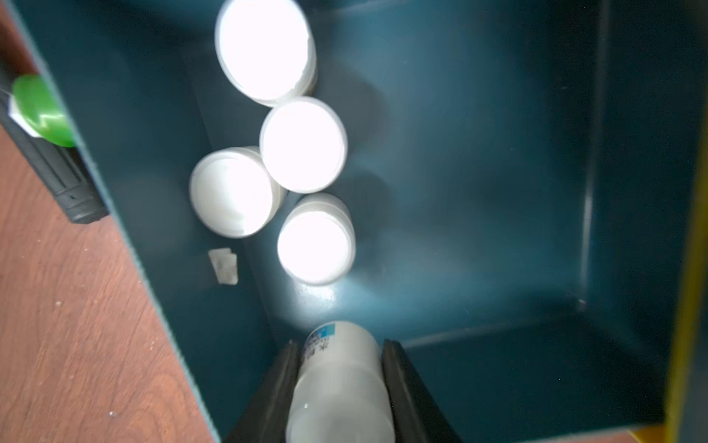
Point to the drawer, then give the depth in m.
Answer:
[498,192], 0.138 m

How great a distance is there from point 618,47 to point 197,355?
21.6cm

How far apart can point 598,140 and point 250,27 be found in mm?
172

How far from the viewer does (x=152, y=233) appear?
7.8 centimetres

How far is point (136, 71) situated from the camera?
85mm

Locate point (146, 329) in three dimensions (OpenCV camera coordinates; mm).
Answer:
(-121, 63, 151)

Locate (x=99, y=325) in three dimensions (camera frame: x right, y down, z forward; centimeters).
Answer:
(-14.7, 5.9, 14.8)

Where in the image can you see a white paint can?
(336,387)

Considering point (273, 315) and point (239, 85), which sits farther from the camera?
point (273, 315)

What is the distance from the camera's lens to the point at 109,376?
0.159 meters

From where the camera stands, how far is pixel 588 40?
0.393 ft

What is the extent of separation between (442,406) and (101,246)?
0.654 feet

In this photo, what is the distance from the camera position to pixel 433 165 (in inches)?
5.20

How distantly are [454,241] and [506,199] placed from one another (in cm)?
3.6

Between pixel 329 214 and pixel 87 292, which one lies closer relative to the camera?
pixel 329 214

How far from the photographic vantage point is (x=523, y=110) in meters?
0.127

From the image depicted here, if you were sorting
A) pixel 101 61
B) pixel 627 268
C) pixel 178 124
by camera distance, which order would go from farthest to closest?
pixel 627 268 > pixel 178 124 > pixel 101 61

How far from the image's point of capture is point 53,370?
0.155 m

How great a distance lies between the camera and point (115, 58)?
78 millimetres
